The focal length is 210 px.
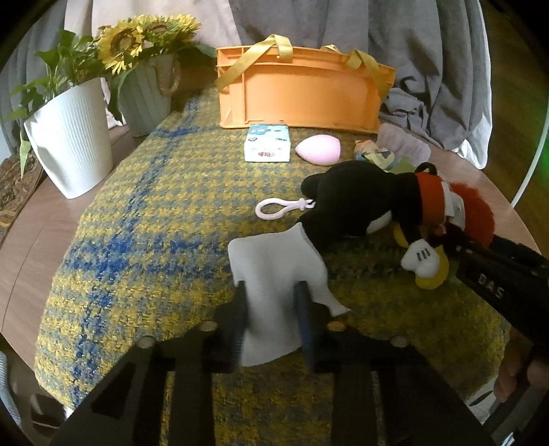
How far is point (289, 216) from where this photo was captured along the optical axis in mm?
177

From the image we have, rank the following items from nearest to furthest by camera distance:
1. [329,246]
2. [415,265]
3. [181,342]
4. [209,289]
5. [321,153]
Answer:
[181,342] → [415,265] → [209,289] → [329,246] → [321,153]

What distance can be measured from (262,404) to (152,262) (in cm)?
12.3

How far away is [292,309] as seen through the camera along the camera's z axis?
11.2cm

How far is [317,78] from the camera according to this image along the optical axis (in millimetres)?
255

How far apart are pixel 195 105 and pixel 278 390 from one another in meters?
0.53

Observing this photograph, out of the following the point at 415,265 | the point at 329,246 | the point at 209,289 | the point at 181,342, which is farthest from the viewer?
the point at 329,246

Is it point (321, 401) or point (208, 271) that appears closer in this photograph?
point (321, 401)

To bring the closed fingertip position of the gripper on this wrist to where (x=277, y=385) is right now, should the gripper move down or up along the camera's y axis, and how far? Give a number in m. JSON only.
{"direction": "down", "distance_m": 0.047}

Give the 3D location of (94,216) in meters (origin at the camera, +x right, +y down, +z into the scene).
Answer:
(-0.198, -0.019, 0.173)

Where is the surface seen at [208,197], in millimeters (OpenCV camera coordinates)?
(-61, -34, 193)

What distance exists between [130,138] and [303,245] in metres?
0.44

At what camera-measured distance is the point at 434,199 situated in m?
0.11

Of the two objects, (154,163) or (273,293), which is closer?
(273,293)

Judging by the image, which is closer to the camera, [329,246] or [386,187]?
[386,187]

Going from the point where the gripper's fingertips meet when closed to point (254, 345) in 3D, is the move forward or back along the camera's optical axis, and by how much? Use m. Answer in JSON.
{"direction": "back", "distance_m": 0.032}

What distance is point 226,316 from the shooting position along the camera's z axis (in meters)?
0.09

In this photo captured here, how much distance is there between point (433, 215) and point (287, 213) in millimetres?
118

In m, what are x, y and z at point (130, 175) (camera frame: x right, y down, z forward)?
(-0.186, -0.076, 0.224)

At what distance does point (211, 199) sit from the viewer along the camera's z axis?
0.19m

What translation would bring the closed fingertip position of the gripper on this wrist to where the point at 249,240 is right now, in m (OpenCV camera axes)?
(-0.014, -0.030, 0.005)

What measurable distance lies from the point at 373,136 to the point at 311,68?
0.17 metres

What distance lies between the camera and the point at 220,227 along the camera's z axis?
16.7 cm

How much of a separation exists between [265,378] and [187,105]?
1.717 ft

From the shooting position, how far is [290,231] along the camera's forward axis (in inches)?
5.72

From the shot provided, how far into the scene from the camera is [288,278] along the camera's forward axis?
0.12 metres

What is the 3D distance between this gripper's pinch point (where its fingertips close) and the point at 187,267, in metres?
0.06
